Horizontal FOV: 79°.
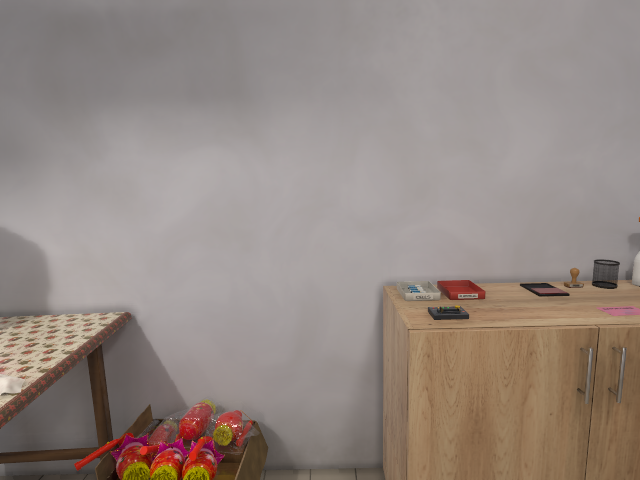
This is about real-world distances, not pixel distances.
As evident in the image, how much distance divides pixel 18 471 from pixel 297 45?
7.197 ft

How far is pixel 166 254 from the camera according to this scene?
1.587 metres

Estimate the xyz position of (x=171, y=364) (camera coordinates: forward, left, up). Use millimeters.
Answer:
(1664, 634, -532)

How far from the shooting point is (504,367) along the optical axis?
1.148 meters

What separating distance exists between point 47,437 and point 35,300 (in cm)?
62.9

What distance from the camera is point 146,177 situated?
1.537 meters

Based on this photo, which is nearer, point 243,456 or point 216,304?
point 243,456

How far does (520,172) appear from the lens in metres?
1.531

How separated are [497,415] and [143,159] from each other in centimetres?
152.9

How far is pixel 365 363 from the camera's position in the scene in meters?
1.661

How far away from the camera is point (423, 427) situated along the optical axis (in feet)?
3.870

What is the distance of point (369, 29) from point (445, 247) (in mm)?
885

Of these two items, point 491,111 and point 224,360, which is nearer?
point 491,111

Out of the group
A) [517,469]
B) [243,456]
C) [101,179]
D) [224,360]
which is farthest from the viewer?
[224,360]

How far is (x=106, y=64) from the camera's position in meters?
1.470

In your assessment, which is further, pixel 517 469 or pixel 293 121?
pixel 293 121

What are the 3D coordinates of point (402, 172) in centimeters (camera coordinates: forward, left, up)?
(153.2, -32.4, 26.6)

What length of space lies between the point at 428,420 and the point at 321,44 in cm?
134.6

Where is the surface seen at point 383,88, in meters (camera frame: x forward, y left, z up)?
(1.482, -0.242, 0.576)

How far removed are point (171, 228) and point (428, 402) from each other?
1.140 metres

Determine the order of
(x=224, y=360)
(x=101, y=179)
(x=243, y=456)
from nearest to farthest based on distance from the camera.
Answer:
(x=243, y=456) < (x=101, y=179) < (x=224, y=360)

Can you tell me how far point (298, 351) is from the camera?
1653 millimetres

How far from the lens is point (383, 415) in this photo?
1.685m
